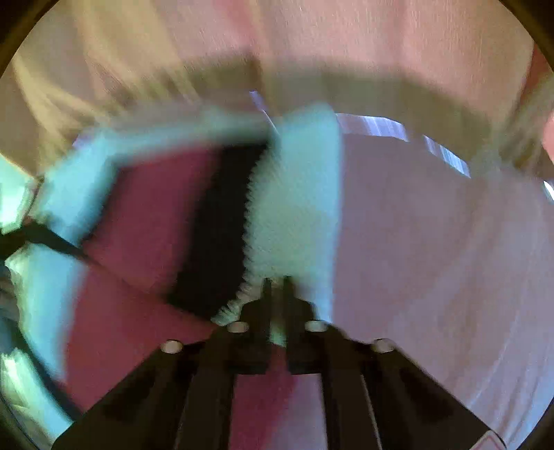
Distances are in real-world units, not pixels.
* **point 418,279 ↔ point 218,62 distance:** 264 mm.
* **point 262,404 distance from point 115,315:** 110 mm.
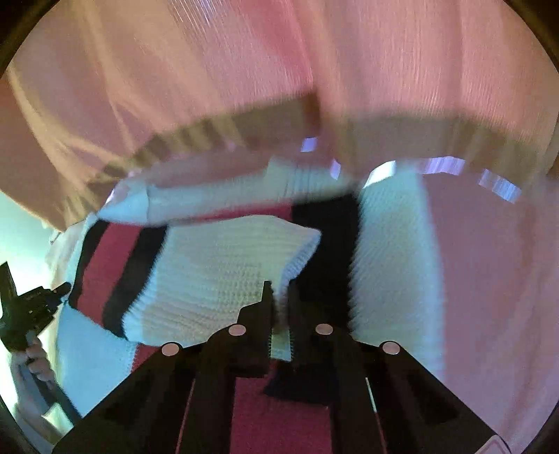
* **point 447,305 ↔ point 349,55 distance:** 180 mm.
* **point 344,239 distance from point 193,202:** 167 mm.
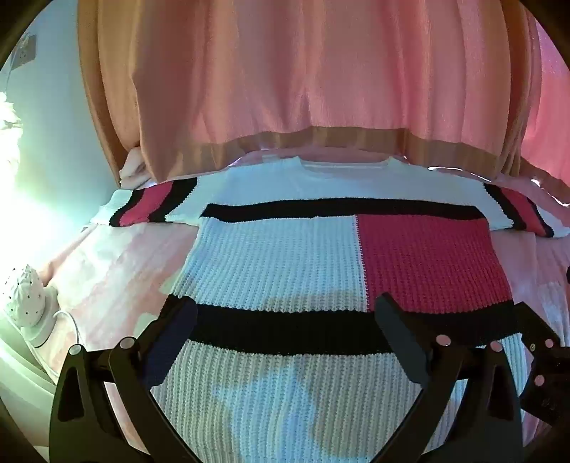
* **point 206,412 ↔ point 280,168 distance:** 365 mm.
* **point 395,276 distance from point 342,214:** 94 mm.
